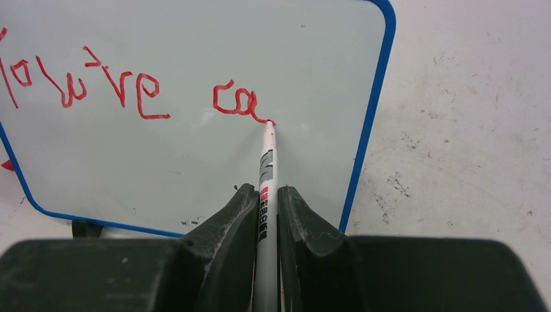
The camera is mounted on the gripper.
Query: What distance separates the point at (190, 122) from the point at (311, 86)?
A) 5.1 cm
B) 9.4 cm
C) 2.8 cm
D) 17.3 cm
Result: B) 9.4 cm
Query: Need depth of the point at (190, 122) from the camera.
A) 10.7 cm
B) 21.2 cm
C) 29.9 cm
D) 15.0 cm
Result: B) 21.2 cm
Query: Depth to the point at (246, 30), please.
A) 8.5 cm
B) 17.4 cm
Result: B) 17.4 cm
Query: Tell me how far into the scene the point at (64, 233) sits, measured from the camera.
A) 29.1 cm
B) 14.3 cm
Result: A) 29.1 cm
